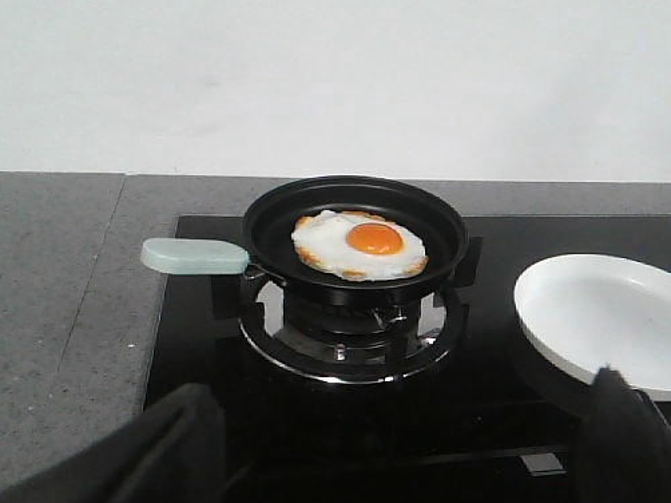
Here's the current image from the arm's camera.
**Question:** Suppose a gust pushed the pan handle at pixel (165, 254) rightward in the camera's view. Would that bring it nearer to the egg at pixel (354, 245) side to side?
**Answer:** Yes.

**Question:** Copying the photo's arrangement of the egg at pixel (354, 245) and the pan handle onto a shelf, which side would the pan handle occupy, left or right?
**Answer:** Left.

